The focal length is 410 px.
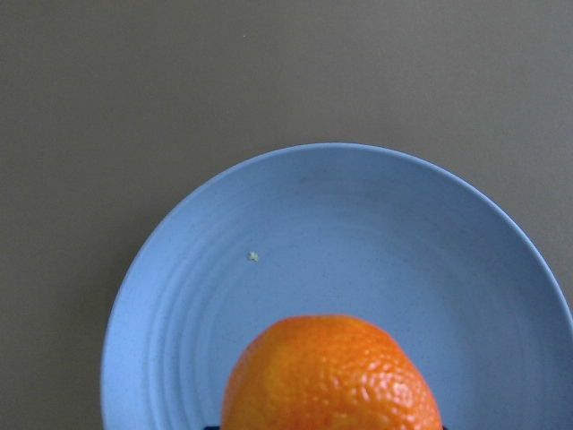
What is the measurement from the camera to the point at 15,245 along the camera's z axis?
0.243 m

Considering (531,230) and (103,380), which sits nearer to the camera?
(103,380)

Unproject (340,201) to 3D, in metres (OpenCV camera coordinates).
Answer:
(0.029, -0.007, 0.223)

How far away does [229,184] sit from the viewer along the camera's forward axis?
0.213 meters

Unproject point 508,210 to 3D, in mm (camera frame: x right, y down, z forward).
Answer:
(121, -2, 227)

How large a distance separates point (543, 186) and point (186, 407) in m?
0.227

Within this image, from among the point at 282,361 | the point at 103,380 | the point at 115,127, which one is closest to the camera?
the point at 282,361

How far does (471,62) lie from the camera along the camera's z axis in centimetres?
24.0

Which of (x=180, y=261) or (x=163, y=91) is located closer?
(x=180, y=261)

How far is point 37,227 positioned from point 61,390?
9.3cm

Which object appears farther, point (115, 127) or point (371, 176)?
point (115, 127)

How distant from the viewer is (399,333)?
220 millimetres

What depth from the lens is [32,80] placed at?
25.7cm

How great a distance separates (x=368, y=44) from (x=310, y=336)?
0.181m

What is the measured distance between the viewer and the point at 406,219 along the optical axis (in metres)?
0.222

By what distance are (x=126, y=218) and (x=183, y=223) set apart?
1.89 inches

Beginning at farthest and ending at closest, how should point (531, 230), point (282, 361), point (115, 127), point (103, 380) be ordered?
point (115, 127)
point (531, 230)
point (103, 380)
point (282, 361)

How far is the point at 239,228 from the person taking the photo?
22.5cm

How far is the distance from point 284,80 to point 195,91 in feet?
0.176

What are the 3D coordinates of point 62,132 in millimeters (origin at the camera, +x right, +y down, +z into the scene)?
(-137, -50, 251)

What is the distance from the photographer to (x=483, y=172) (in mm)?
231

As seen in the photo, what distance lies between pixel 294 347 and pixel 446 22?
0.210 metres

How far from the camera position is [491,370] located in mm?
214
